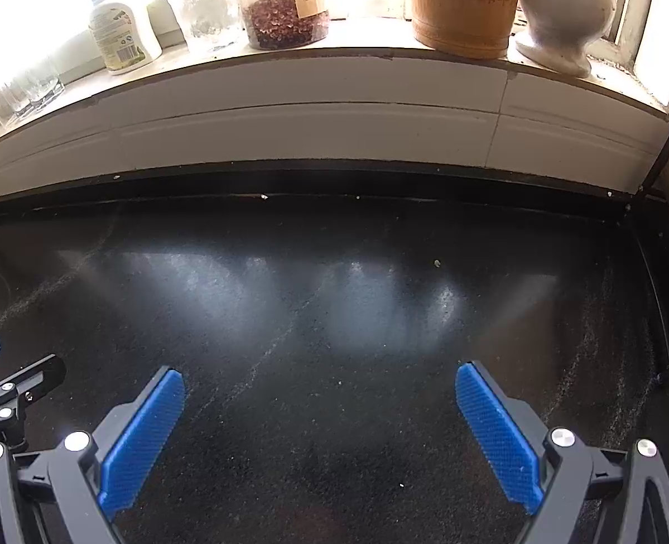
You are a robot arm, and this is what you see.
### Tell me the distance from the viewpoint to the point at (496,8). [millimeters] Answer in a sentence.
It's 191mm away.

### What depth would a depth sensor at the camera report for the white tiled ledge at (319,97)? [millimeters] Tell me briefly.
Somewhere near 300mm.

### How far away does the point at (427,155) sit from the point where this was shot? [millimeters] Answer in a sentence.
The depth is 346mm.

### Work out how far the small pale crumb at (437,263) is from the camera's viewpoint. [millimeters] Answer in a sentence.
The camera is 334mm from the small pale crumb at (437,263).

